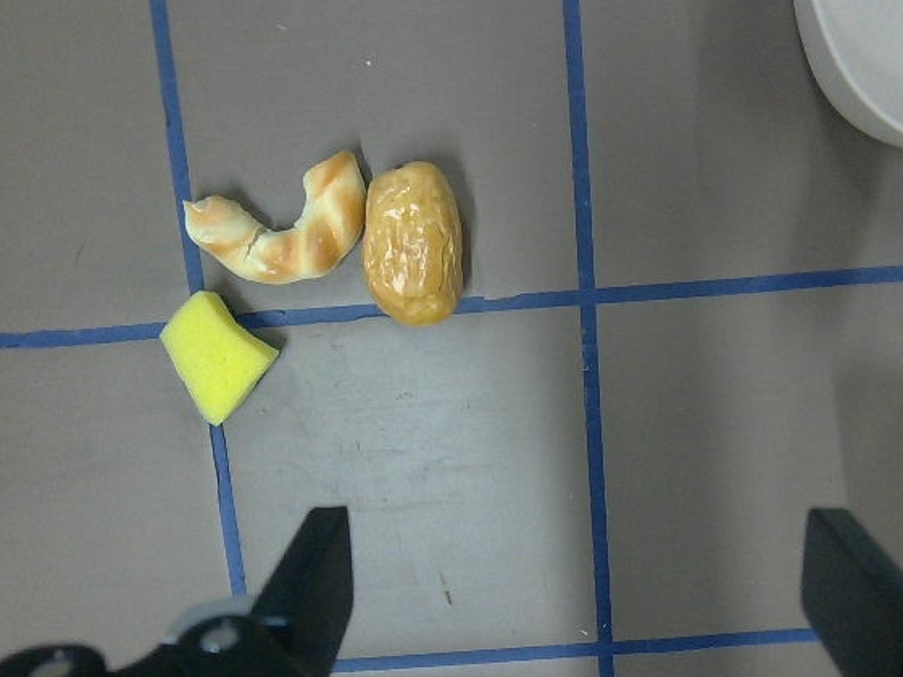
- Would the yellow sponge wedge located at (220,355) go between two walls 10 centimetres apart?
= yes
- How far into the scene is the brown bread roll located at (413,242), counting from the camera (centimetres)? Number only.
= 39.6
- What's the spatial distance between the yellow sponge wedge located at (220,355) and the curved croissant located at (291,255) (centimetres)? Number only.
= 7.2
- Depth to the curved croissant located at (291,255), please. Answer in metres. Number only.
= 0.420
